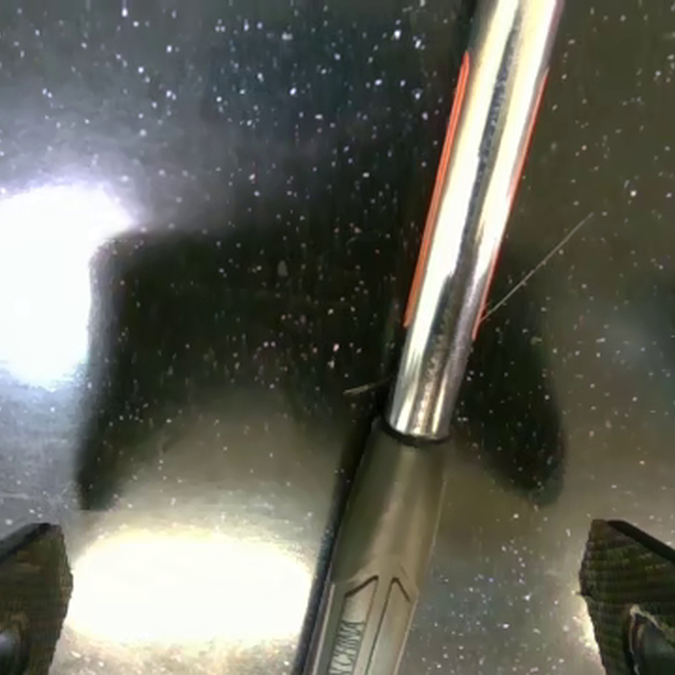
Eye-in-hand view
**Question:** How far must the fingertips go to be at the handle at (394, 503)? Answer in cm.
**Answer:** roughly 1.5 centimeters

